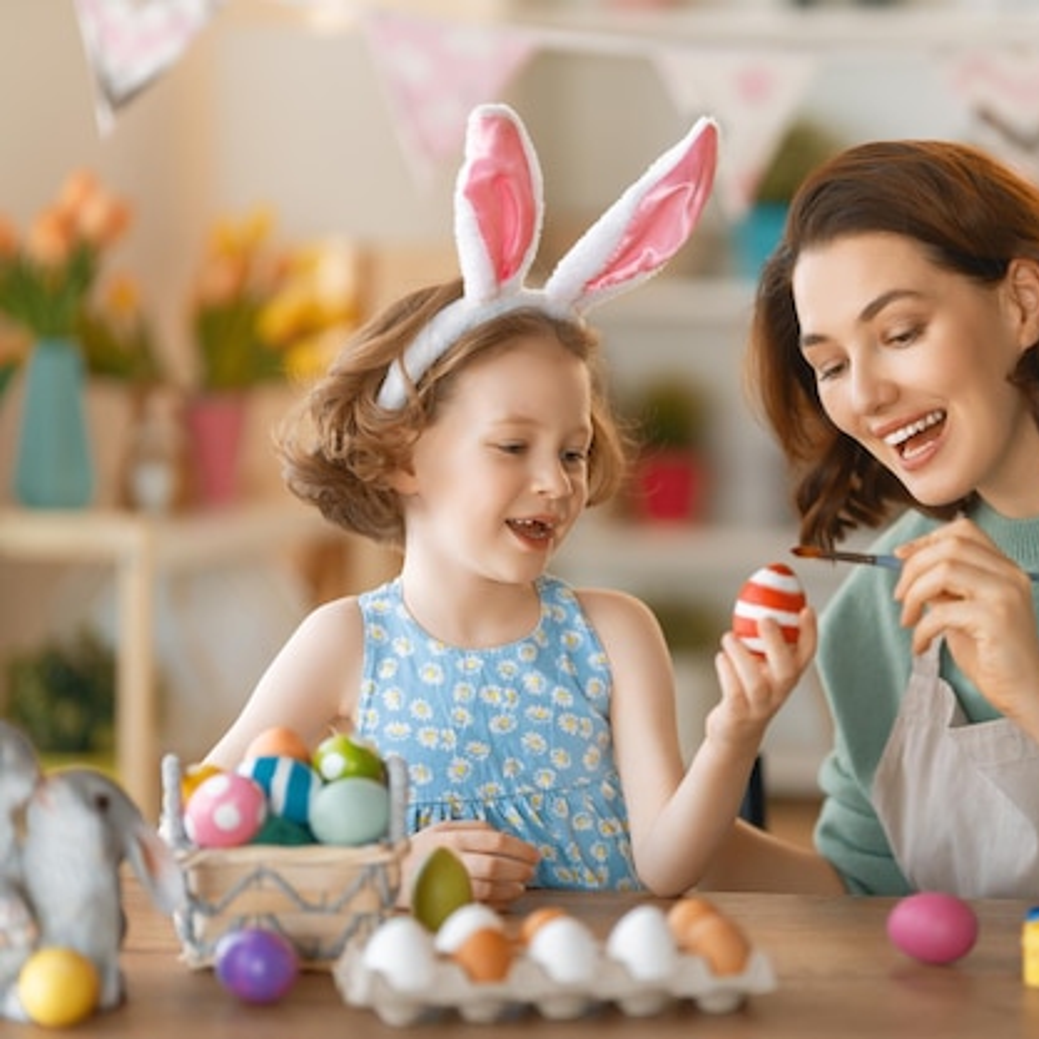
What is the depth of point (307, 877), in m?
2.347
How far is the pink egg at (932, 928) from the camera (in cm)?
239.4
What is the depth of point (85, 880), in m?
2.275
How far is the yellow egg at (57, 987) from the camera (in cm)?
224.4
